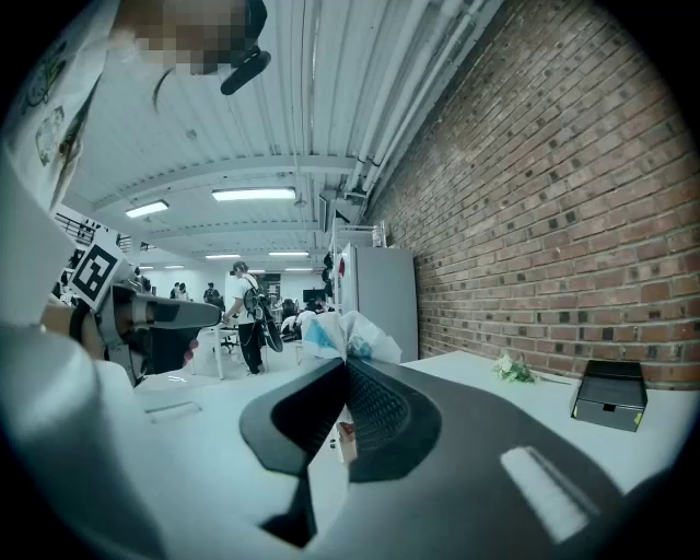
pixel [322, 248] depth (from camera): 4.52 meters
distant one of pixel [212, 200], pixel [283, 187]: Pixel [212, 200]
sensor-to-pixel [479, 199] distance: 0.72 meters
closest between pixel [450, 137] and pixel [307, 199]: Pixel [450, 137]
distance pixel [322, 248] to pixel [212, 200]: 2.87 meters
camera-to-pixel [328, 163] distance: 1.88 meters
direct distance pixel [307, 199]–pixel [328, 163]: 1.15 meters
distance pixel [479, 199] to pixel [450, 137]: 0.55 meters
